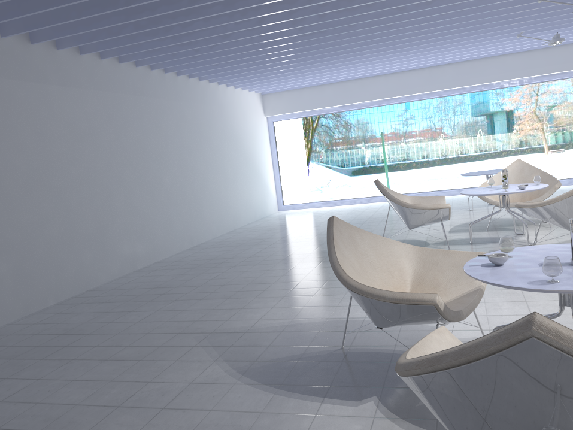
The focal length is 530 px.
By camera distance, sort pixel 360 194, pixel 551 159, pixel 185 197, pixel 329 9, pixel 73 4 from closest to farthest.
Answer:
1. pixel 73 4
2. pixel 329 9
3. pixel 185 197
4. pixel 551 159
5. pixel 360 194

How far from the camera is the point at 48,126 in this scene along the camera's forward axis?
5.13 metres

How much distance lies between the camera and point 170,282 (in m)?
5.34

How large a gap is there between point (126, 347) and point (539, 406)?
291 cm

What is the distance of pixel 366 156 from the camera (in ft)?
40.2

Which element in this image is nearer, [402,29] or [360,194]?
[402,29]

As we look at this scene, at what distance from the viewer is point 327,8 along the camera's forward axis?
16.9ft

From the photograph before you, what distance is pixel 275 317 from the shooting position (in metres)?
3.74

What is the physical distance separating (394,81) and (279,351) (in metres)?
8.10

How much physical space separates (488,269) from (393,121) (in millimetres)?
10123

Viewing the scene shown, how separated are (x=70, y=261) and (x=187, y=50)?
2676 millimetres

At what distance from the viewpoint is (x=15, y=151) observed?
4.72 m

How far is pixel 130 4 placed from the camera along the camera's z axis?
4.24m

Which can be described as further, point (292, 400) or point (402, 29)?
point (402, 29)

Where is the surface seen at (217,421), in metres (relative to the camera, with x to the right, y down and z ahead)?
(-0.30, 0.90, 2.32)

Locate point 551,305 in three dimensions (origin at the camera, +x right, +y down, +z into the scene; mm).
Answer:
(1639, 562, 3303)

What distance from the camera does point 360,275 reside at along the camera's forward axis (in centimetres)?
275

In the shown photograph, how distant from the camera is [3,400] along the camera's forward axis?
283 centimetres

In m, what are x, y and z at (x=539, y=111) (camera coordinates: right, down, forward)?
(5.25, -2.15, 11.06)

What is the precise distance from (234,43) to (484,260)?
4.66 meters

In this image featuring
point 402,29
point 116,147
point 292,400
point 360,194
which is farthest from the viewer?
point 360,194

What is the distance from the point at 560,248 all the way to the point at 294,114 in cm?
885

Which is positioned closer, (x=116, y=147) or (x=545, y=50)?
(x=116, y=147)
